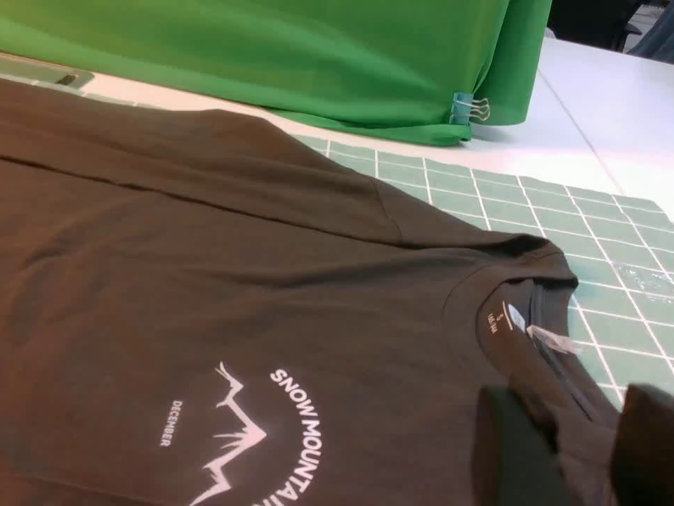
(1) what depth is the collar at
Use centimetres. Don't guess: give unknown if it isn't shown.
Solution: Approximately 38.8 cm
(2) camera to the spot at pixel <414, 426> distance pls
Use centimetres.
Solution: Approximately 30.1 cm
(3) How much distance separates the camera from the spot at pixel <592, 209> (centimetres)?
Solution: Approximately 54.7 cm
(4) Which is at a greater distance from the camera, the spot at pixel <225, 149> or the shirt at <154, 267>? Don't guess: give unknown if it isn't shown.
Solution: The spot at pixel <225, 149>
